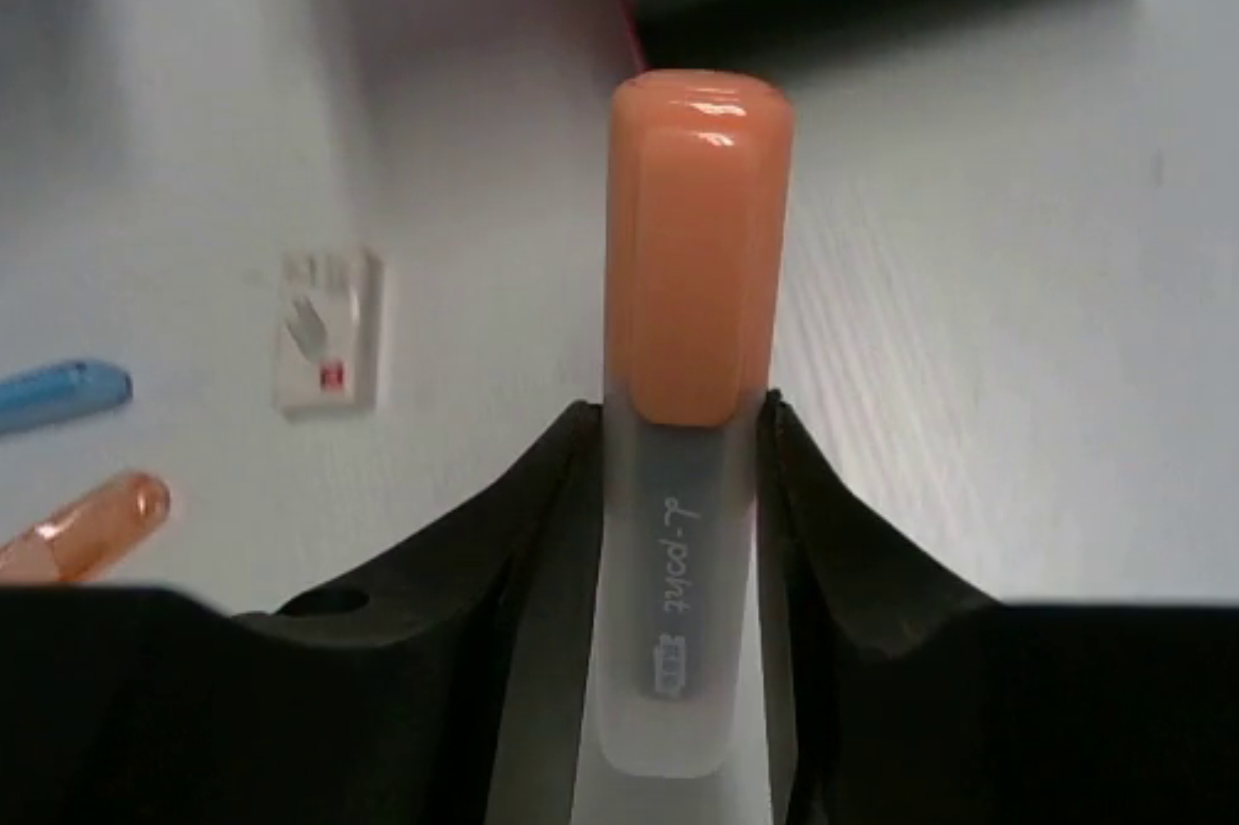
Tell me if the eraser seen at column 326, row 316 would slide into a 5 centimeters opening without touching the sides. Yes.
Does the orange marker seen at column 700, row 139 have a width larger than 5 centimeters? No.
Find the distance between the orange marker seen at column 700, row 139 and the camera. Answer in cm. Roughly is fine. About 12 centimeters.
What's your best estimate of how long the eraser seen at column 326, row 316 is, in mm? About 56 millimeters.
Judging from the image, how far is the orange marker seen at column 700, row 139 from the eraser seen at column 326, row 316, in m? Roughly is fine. About 0.25 meters.
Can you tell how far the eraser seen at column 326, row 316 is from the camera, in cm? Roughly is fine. About 33 centimeters.
